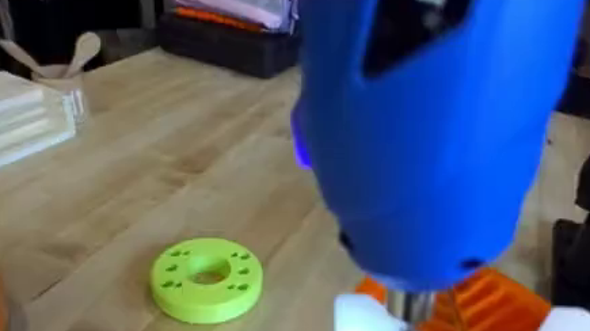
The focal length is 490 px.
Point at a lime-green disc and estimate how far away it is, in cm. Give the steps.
Position in the image: (208, 273)
Opposite edges: (151, 281), (262, 281)
Apparent span = 262 - 151 = 111 px
True span: about 8.7 cm
Depth = focal length * true span / apparent span = 490 * 8.7 / 111 = 38.4 cm
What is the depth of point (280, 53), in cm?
81.6
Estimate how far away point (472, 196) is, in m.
0.102
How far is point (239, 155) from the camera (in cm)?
61.2
